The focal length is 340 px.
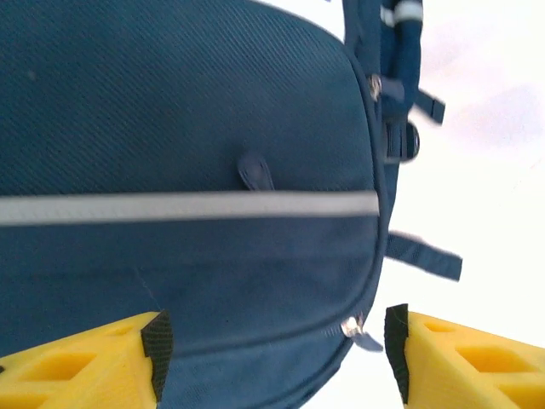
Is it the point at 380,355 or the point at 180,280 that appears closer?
the point at 180,280

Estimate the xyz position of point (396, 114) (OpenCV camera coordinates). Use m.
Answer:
(0.090, -0.065, 0.243)

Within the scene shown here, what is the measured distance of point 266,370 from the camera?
0.151 m

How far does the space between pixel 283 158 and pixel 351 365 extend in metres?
0.210

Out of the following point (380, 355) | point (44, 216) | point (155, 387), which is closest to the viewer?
point (155, 387)

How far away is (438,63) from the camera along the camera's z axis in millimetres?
347

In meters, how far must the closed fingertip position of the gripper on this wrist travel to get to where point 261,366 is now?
0.067

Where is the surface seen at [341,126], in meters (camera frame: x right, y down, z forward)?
(0.035, -0.039, 0.168)

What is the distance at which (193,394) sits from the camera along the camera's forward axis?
14.1 cm

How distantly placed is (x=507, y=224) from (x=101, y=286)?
15.69 inches

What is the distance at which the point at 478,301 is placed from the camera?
0.336m

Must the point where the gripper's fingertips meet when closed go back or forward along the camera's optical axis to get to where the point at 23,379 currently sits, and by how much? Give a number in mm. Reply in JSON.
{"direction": "back", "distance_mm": 33}

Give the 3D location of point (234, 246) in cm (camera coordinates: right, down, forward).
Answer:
(-1.6, 1.8, 13.9)

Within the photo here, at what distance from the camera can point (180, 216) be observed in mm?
135

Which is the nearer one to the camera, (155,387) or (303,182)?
(155,387)

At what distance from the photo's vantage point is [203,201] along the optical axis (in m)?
0.139

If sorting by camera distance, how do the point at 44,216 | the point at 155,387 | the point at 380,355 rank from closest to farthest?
the point at 155,387 → the point at 44,216 → the point at 380,355

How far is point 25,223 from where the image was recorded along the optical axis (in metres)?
0.120

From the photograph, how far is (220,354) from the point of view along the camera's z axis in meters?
0.131

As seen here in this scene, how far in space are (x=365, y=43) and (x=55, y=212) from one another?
0.658 ft

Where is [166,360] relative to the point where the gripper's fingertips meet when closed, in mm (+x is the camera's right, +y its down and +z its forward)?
(-31, 9, -1)

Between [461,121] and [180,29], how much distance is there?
0.316m

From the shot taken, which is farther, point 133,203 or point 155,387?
point 133,203

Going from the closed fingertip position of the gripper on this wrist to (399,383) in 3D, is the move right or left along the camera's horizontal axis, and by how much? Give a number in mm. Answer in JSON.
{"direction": "right", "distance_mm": 31}

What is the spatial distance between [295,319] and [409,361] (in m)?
0.064

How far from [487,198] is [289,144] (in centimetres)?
29.8

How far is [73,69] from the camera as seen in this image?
13.0 cm
